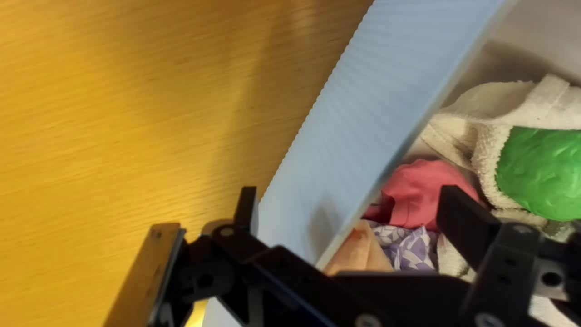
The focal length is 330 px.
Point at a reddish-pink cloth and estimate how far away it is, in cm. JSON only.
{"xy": [418, 178], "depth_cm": 28.5}
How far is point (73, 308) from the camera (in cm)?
35.9
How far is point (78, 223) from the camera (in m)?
0.317
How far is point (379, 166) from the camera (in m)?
0.148
